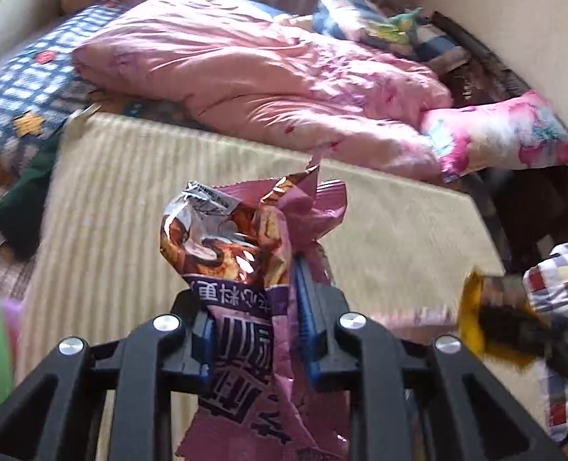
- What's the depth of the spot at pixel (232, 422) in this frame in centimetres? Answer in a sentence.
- From the lens, the spot at pixel (232, 422) is about 9.3cm away.
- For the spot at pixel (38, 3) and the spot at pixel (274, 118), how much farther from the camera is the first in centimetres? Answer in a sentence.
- The range offset of the spot at pixel (38, 3) beyond the spot at pixel (274, 118) is 51.4cm.
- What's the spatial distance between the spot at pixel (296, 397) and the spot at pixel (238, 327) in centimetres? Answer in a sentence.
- Going straight from the spot at pixel (296, 397) to the spot at pixel (238, 327) covers 3.0cm.
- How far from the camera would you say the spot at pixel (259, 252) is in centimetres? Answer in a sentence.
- The estimated depth of the spot at pixel (259, 252) from the camera is 10.4cm.
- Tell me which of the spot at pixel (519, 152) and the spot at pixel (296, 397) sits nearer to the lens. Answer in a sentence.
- Of the spot at pixel (519, 152) and the spot at pixel (296, 397), the lower depth value goes to the spot at pixel (296, 397).
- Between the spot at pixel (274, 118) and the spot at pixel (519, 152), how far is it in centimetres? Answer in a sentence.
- In the real scene, the spot at pixel (519, 152) and the spot at pixel (274, 118) are separated by 91.9cm, point to point.
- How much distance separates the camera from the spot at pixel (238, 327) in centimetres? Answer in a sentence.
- The distance from the camera to the spot at pixel (238, 327) is 9.3cm.
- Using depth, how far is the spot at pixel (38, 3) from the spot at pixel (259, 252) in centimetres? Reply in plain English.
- Straight-line distance, the spot at pixel (38, 3) to the spot at pixel (259, 252): 259.0cm.
